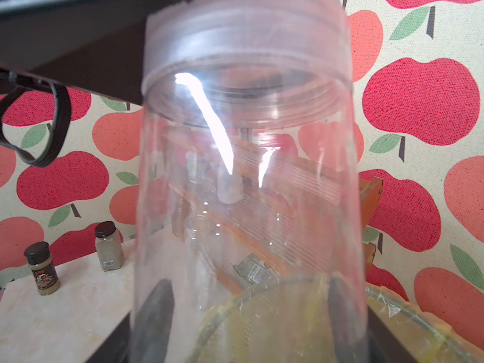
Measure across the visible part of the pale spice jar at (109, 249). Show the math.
Real span ≈ 11.3 cm
Edges: (105, 221), (112, 270)
Apparent span = √((112 − 105)² + (270 − 221)²) = 49 px
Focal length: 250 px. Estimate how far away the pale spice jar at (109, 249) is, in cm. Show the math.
Depth = focal length × real span / apparent span = 250 × 11.3 / 49 = 57.7 cm
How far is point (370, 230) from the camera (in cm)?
54.9
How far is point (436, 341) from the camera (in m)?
0.199
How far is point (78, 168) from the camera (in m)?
0.637
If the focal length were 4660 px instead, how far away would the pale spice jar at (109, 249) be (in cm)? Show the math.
Depth = focal length × real span / apparent span = 4660 × 11.3 / 49 = 1074.7 cm
